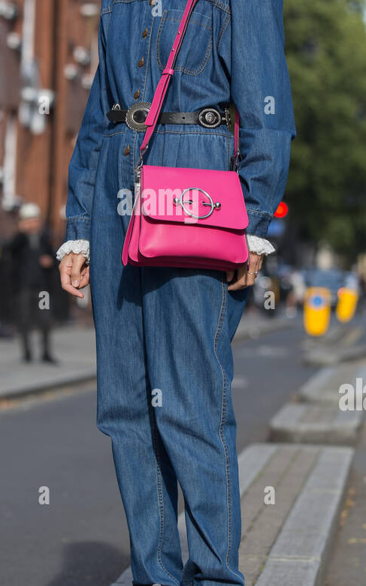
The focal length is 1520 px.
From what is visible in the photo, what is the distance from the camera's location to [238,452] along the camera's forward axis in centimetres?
1032

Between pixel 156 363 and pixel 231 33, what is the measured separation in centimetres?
92

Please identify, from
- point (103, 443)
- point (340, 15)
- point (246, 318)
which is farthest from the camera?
point (340, 15)

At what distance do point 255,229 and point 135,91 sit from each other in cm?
51

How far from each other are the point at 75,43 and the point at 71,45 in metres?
0.43

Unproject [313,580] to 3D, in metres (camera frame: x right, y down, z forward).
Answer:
(0.47, 1.04, 5.52)

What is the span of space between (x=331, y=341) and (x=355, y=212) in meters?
36.3

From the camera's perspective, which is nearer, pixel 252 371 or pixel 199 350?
pixel 199 350

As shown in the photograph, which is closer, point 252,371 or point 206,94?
point 206,94

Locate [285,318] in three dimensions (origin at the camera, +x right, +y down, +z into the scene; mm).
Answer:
(3446, 859, 51222)

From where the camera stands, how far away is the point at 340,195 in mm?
61606

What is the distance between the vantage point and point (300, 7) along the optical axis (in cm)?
5997

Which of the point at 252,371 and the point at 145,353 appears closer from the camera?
the point at 145,353

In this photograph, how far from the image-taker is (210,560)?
13.6 feet

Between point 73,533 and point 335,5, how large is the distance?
55.2 metres

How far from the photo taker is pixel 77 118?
127 ft

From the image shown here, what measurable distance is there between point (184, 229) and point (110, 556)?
312 centimetres

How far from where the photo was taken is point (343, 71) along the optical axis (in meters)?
61.2

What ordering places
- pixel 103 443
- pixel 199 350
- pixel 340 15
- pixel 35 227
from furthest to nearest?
1. pixel 340 15
2. pixel 35 227
3. pixel 103 443
4. pixel 199 350

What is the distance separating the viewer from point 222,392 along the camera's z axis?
4140 millimetres

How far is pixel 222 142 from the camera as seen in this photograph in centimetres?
410

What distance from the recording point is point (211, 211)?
393cm

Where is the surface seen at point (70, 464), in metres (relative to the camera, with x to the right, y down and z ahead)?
(-0.75, 1.14, 10.08)
